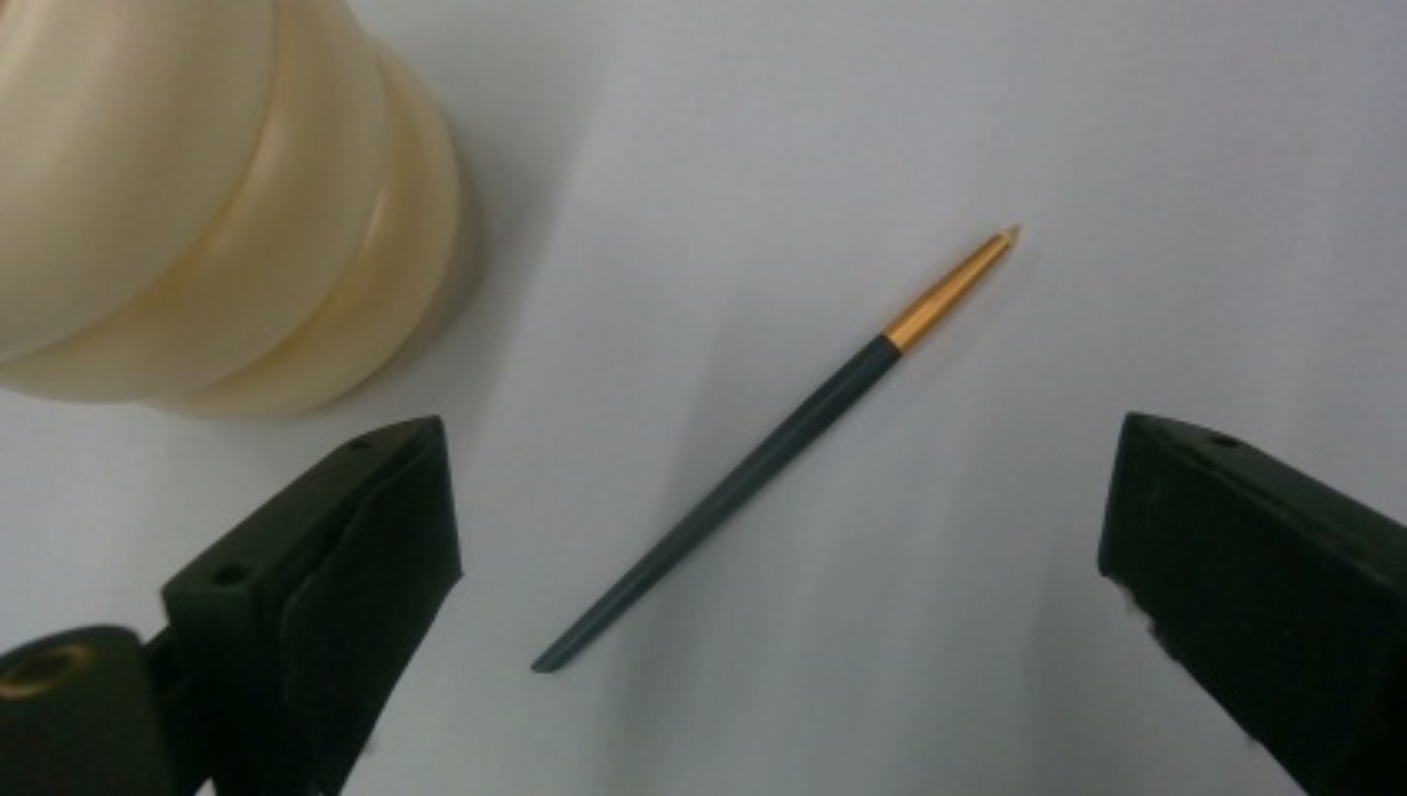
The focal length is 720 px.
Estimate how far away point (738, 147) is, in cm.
17.9
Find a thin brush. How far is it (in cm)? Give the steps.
Pixel: (781, 449)
Edge pixels: (540, 671), (1013, 230)
Size in pixels = √((1013 - 540)² + (671 - 230)²) = 647 px
Real size ≈ 15.0 cm
Distance = focal length × real size / size in pixels = 720 × 15.0 / 647 = 16.7 cm
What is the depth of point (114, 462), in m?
0.19
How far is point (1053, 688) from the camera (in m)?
0.15
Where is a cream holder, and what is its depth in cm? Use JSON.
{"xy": [214, 200], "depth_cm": 11.1}
